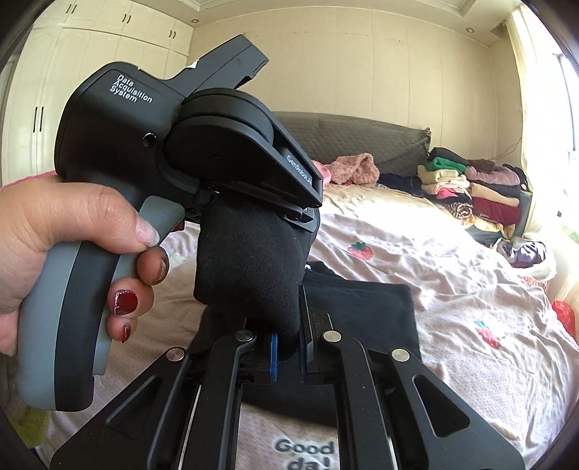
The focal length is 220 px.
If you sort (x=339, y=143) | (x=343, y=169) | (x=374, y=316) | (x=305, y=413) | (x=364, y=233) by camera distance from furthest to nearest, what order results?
(x=339, y=143) → (x=343, y=169) → (x=364, y=233) → (x=374, y=316) → (x=305, y=413)

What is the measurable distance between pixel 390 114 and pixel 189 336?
2.405 meters

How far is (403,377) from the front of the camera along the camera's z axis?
0.051m

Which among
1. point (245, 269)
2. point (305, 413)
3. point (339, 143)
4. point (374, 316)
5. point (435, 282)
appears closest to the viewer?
point (245, 269)

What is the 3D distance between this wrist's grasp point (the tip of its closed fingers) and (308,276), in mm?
209

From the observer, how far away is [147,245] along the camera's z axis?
7.6cm

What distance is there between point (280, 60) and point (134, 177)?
106.08 inches

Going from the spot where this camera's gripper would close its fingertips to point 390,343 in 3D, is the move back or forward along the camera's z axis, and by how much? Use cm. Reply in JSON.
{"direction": "forward", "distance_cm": 7.3}

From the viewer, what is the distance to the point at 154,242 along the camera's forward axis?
0.261 feet

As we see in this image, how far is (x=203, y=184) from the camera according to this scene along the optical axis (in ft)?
0.270

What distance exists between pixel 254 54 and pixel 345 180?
1.519 meters

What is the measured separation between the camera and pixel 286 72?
1.963 meters

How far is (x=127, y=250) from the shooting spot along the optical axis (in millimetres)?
69

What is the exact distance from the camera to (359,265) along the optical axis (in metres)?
0.386

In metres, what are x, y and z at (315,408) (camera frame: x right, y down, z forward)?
(0.022, 0.140, 0.140)

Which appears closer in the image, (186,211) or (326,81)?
(186,211)

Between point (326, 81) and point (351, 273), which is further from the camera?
point (326, 81)

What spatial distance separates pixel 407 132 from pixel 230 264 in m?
2.231

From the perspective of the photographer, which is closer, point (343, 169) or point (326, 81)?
point (343, 169)

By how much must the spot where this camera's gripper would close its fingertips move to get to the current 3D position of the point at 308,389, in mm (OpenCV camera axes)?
(18, 96, 31)

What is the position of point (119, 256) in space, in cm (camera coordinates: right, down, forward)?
(-6.5, 0.8, 6.8)

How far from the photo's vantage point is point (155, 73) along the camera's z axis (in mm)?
1717

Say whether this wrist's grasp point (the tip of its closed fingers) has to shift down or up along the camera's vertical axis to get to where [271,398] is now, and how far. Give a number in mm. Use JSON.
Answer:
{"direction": "down", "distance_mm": 97}

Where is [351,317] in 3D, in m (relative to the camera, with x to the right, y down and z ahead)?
(0.074, 0.094, 0.240)

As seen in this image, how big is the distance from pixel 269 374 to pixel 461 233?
0.935 m

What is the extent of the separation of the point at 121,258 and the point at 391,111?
2442 millimetres

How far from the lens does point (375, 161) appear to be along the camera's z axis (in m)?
1.778
